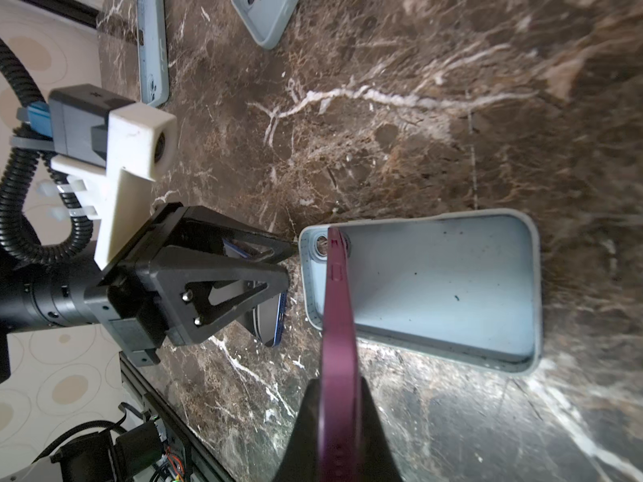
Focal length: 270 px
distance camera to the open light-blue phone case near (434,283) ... 5.9 inches
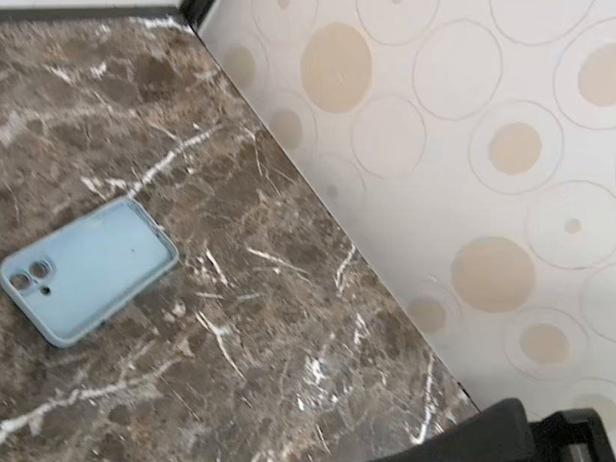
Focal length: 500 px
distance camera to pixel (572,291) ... 25.9 inches
